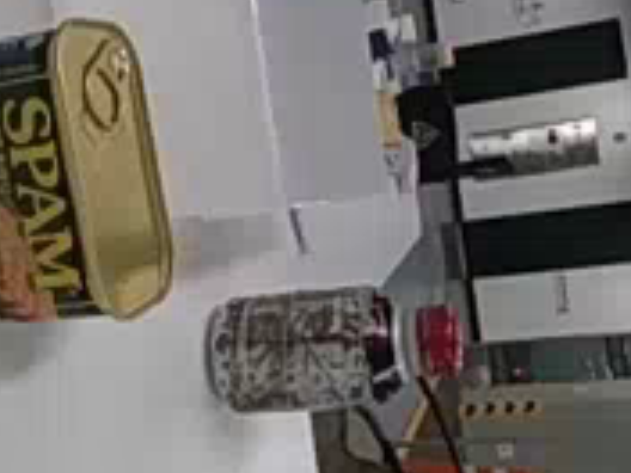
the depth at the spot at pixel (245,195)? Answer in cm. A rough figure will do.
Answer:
31 centimetres from the camera.
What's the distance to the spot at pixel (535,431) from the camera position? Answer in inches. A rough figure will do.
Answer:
295 inches, roughly.
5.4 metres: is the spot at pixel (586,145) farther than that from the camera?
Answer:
yep
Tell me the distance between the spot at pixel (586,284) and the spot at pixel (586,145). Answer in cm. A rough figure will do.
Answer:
About 153 centimetres.
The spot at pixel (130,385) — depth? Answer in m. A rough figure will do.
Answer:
It's about 0.36 metres away.
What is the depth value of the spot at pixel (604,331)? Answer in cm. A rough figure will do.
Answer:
870 centimetres, roughly.
